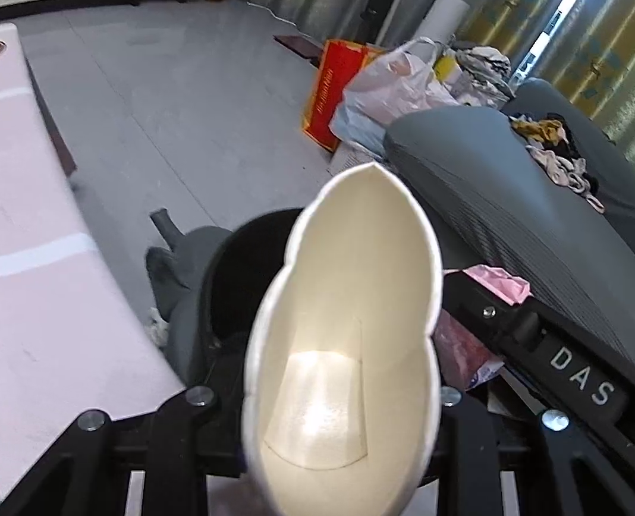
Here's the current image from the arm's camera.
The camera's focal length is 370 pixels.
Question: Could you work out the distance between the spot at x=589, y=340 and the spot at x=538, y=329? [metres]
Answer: 0.017 metres

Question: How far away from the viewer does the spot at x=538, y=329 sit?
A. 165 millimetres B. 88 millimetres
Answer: B.

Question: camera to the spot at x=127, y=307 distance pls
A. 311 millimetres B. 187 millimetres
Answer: B.

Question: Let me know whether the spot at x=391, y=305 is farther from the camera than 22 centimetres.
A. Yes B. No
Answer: B.

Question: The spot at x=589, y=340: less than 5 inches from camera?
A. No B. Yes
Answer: B.

